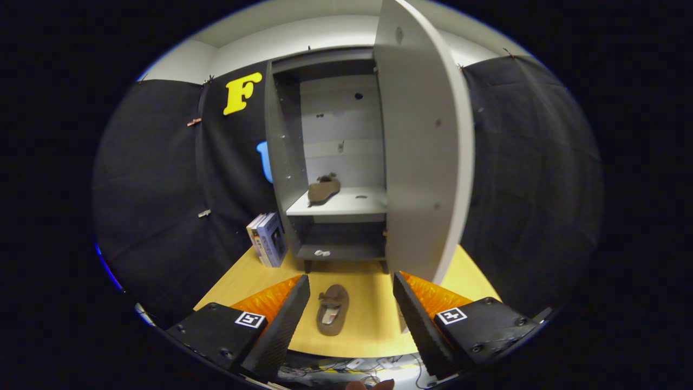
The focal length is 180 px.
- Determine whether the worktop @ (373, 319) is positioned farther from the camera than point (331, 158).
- no
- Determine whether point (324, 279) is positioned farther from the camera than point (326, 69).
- yes
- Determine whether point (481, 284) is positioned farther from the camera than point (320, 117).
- no
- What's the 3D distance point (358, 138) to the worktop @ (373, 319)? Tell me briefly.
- The straight-line distance between point (358, 138) and the worktop @ (373, 319) is 80.8 cm.
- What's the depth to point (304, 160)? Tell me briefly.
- Point (304, 160) is at a depth of 75.9 cm.
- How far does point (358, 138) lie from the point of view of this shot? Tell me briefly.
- Looking through the camera, point (358, 138) is about 71.8 cm away.
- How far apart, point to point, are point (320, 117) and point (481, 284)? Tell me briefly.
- The straight-line distance between point (320, 117) and point (481, 284) is 106.0 cm.
